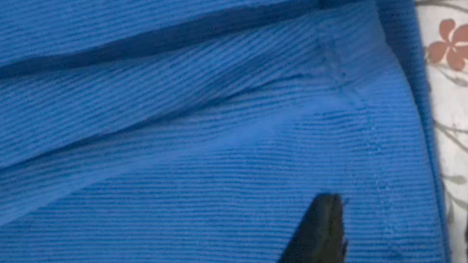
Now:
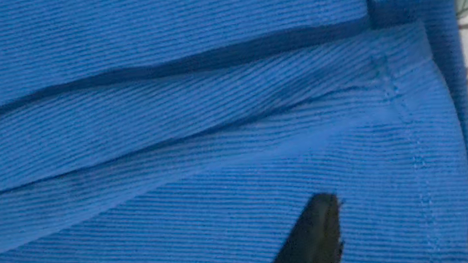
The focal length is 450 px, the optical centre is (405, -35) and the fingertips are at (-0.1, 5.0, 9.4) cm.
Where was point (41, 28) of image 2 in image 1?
out of view
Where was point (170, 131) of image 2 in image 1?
[93, 127]
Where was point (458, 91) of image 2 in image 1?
[415, 72]
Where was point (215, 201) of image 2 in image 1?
[153, 196]
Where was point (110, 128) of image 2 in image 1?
[25, 124]
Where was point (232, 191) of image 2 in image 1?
[171, 184]
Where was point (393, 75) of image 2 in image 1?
[341, 61]
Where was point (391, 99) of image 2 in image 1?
[340, 86]
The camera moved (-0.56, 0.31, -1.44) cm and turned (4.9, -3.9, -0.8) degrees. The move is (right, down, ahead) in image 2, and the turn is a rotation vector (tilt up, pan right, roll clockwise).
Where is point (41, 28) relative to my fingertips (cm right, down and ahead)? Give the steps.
Match in image 1: out of view, so can't triangulate
Depth ≈ 15.5 cm
Right of the camera ≈ -12.6 cm
Down from the camera ≈ 2.0 cm
From the fingertips = (right, down, depth) − fingertips = (-12.6, 2.0, 15.5) − (-0.1, 5.0, 9.4) = (-12.5, -3.0, 6.1) cm
Would closing now pinch that exact spot? no
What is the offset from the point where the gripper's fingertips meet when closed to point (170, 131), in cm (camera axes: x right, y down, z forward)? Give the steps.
Match in image 1: (93, 127)
Lens distortion: small
Corrected for the turn = (93, 127) rotated by (-4.9, 3.9, 0.8) degrees = (124, 159)
Parallax in x = 124 − 170 = -46 px
Pixels from centre = 124 − 405 = -281 px
Depth = (focal length × move right − pixels from centre × move ahead) ÷ parallax = (450 × (-0.56) − (-281) × (-1.44)) ÷ (-46) = (-252 − 404.64) ÷ (-46) = -656.64 ÷ (-46) = 14.3 cm
Right of the camera ≈ -7.5 cm
Down from the camera ≈ 5.0 cm
From the fingertips = (right, down, depth) − fingertips = (-7.5, 5.0, 14.3) − (-0.1, 5.0, 9.4) = (-7.4, 0.0, 4.9) cm
Would closing now pinch that exact spot? no
